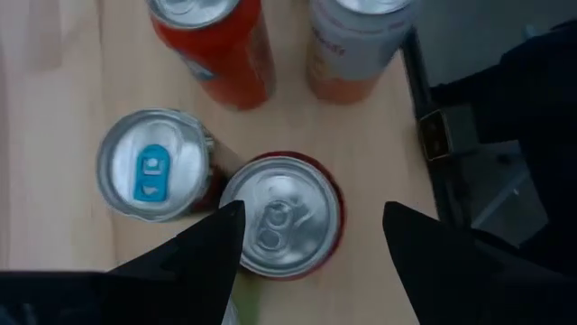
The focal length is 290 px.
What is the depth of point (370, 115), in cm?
26.4
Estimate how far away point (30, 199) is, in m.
0.31
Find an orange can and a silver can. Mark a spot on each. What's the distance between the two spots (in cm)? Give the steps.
Orange can: pixel (213, 30), depth: about 15.4 cm
Silver can: pixel (289, 193), depth: about 13.4 cm
Gap in the image plane: about 9.4 cm
Depth gap = 15.4 - 13.4 = 2.0 cm
Distance = sqrt(gap in the image plane^2 + depth gap^2) = sqrt(9.4^2 + 2.0^2) = 9.6 cm
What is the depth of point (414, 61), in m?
0.31
